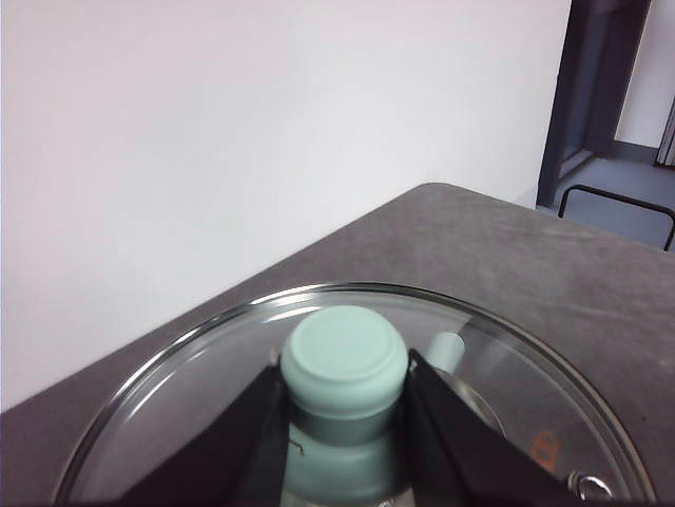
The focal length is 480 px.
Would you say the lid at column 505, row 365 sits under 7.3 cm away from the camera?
No.
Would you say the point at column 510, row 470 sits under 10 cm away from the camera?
Yes.
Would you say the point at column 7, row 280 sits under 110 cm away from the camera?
Yes.
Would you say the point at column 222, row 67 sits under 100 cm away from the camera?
Yes.
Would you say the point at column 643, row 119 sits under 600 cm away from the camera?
Yes.
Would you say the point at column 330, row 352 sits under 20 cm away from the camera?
Yes.
